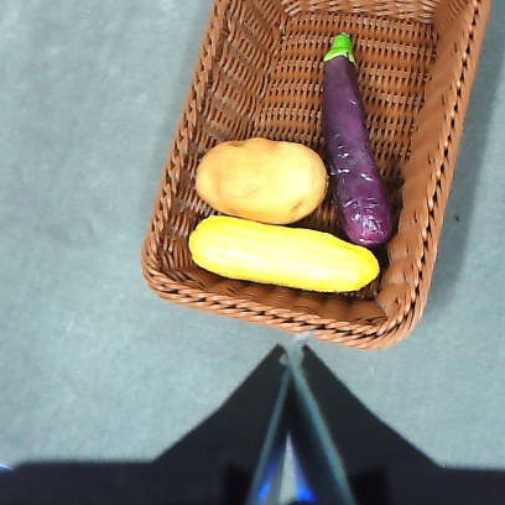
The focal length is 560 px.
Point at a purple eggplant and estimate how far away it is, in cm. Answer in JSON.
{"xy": [364, 206], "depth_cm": 36.9}
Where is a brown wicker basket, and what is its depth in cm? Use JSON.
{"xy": [414, 9], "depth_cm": 43.1}
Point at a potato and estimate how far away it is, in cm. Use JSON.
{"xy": [261, 181], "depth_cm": 36.5}
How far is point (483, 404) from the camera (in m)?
0.380
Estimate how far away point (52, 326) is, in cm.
44.6
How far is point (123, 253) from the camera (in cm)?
44.8
